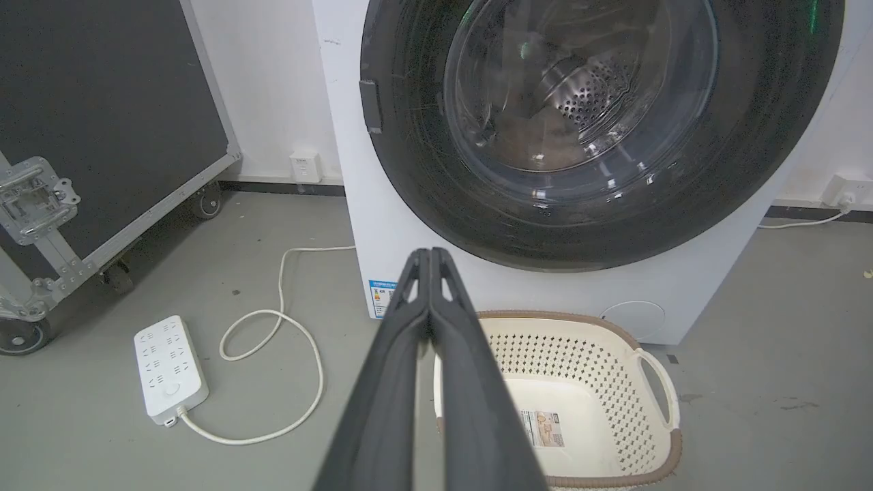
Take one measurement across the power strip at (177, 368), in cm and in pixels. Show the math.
Real span ~ 10.8 cm
Endpoints: (141, 381), (198, 361)
Span in pixels = sqrt((198 - 141)**2 + (381 - 361)**2) = 60 px
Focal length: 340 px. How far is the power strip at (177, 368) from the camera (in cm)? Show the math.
Depth = focal length * real span / span in pixels = 340 * 10.8 / 60 = 61.2 cm
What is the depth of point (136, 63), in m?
0.76
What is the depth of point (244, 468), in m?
0.51
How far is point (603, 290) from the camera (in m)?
0.57
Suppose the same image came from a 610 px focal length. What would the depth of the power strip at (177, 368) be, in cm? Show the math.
Depth = focal length * real span / span in pixels = 610 * 10.8 / 60 = 109.8 cm
